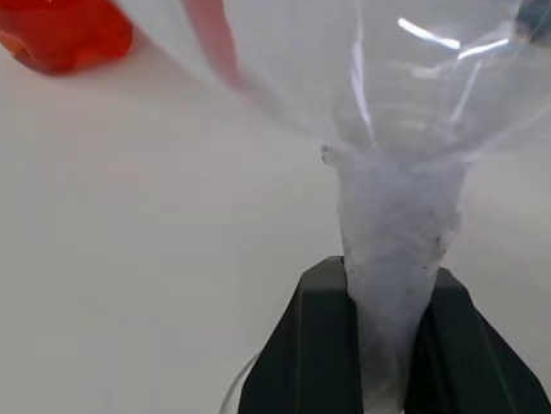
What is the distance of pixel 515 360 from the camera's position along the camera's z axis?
6.3 centimetres

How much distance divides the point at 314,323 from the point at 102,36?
0.20 metres

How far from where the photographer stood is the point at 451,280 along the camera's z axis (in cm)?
7.6

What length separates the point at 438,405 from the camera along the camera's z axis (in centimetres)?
6.0

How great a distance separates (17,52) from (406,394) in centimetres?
22.4

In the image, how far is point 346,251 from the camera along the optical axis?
0.07m

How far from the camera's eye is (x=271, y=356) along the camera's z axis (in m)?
0.07

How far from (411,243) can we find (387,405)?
0.098 ft

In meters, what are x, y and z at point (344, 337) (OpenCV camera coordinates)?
(0.009, 0.017, 0.065)

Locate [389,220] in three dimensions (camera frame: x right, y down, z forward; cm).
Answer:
(1.4, 0.2, 6.0)

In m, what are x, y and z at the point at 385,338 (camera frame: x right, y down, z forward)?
(0.016, 0.019, 0.070)

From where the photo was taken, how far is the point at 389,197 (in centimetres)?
5.9

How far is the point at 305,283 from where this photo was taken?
7.5cm

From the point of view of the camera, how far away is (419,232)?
0.201ft

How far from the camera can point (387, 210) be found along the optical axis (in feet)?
0.20

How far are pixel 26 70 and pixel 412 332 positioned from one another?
0.22 m
